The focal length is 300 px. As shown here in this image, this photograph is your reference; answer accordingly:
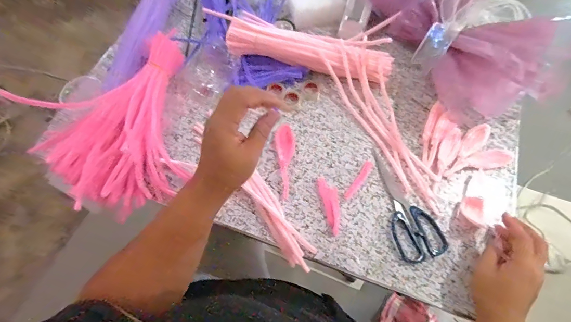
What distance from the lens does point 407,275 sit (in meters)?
0.42

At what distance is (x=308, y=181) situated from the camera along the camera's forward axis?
0.49 m

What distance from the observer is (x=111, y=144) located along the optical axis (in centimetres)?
46.7

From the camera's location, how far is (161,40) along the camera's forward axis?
545mm

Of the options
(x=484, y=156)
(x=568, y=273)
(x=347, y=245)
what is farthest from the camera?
(x=568, y=273)

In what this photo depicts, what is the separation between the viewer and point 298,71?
561mm

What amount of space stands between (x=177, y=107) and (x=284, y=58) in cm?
21.2

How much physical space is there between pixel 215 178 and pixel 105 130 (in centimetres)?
25.6

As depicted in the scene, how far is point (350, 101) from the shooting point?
1.766 feet

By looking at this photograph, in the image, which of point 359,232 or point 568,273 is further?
point 568,273

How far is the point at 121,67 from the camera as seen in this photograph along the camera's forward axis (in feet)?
1.86

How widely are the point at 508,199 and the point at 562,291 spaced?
3.066 ft

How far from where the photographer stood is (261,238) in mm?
452

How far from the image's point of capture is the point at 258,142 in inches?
13.04

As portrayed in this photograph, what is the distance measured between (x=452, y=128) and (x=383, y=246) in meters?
0.23

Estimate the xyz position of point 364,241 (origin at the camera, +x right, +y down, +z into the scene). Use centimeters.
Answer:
(11.8, 12.0, 44.3)

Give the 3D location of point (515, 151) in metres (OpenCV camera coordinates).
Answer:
(0.383, -0.015, 0.497)

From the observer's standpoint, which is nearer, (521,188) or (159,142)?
(159,142)

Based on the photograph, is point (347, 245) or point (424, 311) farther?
point (424, 311)

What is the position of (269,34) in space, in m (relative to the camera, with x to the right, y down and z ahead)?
(-0.029, -0.222, 0.522)

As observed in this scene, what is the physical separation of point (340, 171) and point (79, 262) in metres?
0.44

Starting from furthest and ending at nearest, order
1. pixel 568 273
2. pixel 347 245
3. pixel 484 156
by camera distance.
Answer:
pixel 568 273
pixel 484 156
pixel 347 245

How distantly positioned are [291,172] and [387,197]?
157mm
